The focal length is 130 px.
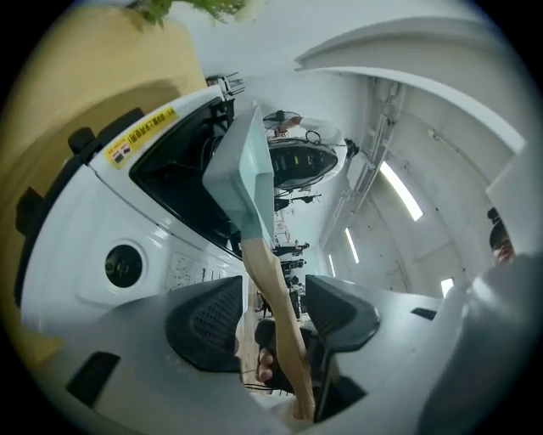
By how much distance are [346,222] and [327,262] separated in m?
2.341

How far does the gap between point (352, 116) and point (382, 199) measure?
2143 mm

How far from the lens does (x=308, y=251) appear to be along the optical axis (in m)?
6.080

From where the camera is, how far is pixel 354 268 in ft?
15.475

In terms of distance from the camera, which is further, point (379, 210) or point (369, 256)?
point (369, 256)

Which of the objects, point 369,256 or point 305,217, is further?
point 305,217

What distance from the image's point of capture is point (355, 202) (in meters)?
3.615

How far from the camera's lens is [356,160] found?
9.043 ft

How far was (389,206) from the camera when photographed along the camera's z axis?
2.506 m

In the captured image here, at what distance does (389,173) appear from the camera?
69.45 inches

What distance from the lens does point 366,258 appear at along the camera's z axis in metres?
3.897

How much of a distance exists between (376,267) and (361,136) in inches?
152.81

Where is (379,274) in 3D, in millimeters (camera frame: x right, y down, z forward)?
(3328, 1827, 3121)

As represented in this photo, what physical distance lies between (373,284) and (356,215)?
2531 mm

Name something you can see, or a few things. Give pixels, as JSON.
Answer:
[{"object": "frying pan", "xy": [246, 183]}]

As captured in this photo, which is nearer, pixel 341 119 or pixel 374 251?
pixel 341 119

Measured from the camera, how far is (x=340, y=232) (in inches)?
206.90

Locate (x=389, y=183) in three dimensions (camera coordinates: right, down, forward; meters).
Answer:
(2.739, -0.770, 2.376)
